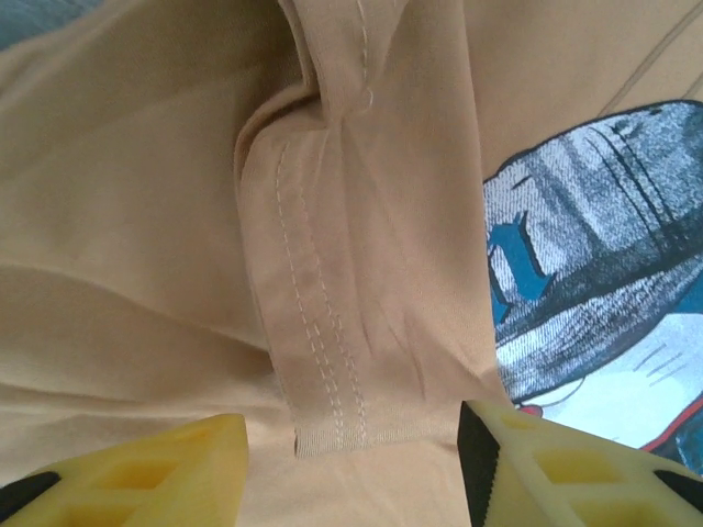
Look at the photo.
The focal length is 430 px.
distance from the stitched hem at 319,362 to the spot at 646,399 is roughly 5.5 inches
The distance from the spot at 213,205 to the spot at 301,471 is 3.6 inches.
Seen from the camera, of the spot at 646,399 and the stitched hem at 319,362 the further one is the spot at 646,399.
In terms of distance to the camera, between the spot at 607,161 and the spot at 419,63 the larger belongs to the spot at 607,161.
